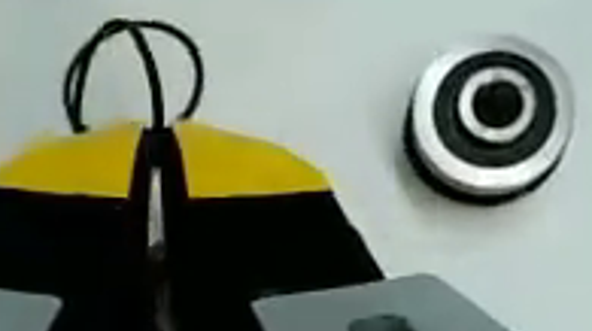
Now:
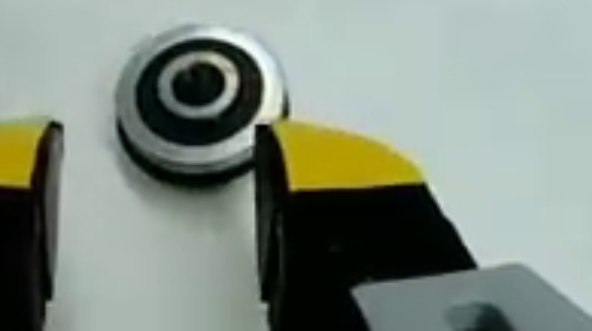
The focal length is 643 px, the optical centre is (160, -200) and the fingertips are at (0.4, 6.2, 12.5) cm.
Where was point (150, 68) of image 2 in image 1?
[445, 86]
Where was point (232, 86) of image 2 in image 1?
[529, 105]
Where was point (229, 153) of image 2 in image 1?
[526, 175]
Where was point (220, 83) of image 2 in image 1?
[518, 102]
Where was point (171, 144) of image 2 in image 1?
[467, 164]
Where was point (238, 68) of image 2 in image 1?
[534, 84]
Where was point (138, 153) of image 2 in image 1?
[428, 170]
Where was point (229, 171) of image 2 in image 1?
[517, 191]
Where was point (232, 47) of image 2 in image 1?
[522, 60]
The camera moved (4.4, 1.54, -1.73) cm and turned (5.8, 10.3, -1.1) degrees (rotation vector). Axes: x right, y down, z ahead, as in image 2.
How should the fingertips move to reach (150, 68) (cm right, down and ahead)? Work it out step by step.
Same point in image 1: (445, 86)
Lens distortion: too large to triangulate
Depth by eye ~ 14.9 cm
Right of the camera ~ -0.2 cm
Down from the camera ~ 6.6 cm
Offset = (right, down, depth) - fingertips = (-0.2, 6.6, 14.9) - (0.4, 6.2, 12.5) = (-0.6, 0.4, 2.4) cm
Between the fingers? no
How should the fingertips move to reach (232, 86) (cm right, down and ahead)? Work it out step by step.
Same point in image 1: (529, 105)
Lens distortion: too large to triangulate
Depth by eye ~ 14.0 cm
Right of the camera ~ 1.7 cm
Down from the camera ~ 6.7 cm
Offset = (right, down, depth) - fingertips = (1.7, 6.7, 14.0) - (0.4, 6.2, 12.5) = (1.3, 0.5, 1.5) cm
Between the fingers? maybe
